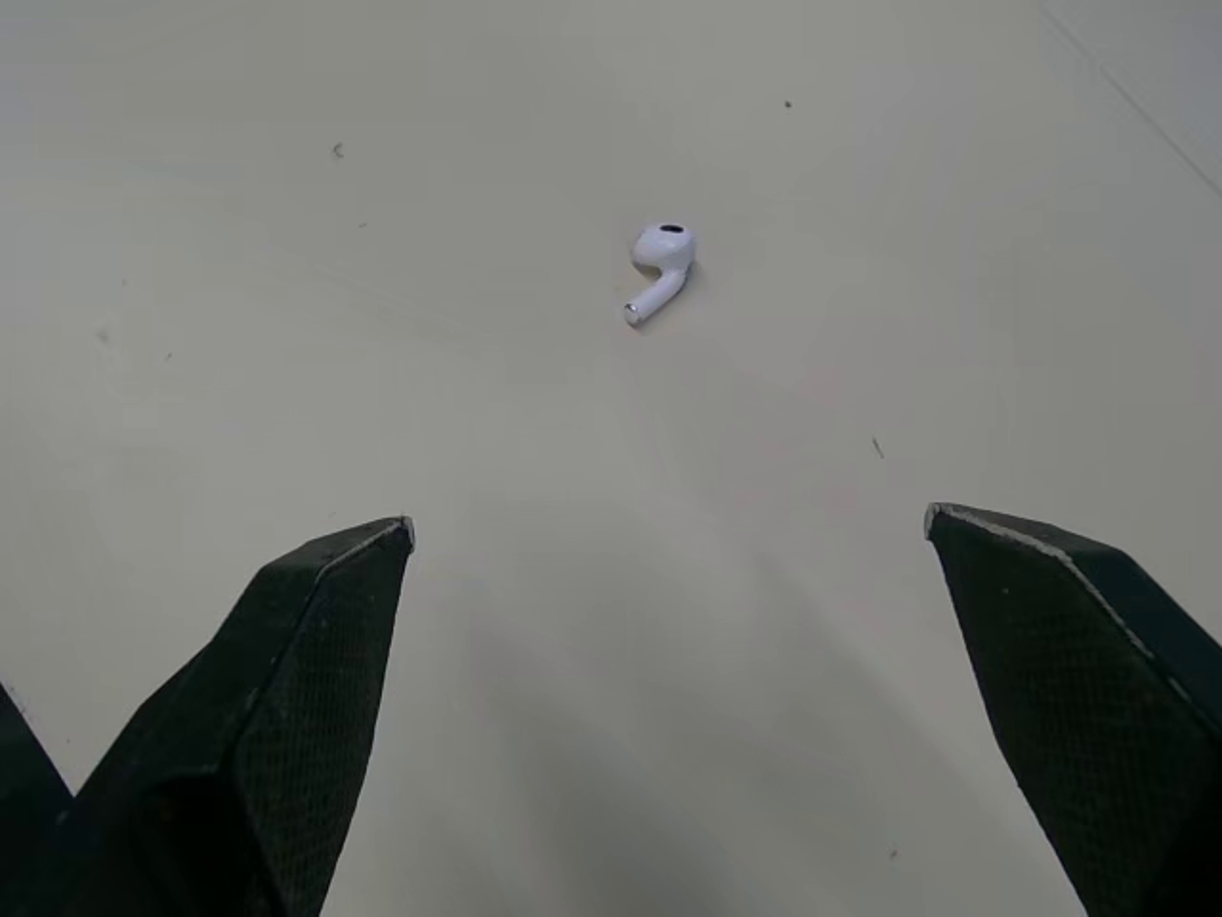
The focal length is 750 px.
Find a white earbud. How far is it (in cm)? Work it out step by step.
Location: (663, 249)
Edge pixels: (656, 310), (667, 224)
Size in the image = √((667 - 656)² + (310 - 224)²) = 87 px
Actual size ≈ 2.3 cm
Depth = focal length × actual size / size in the image = 750 × 2.3 / 87 = 19.8 cm
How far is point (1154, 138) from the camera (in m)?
0.272
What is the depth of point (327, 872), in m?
0.072
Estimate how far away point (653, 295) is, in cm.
20.3
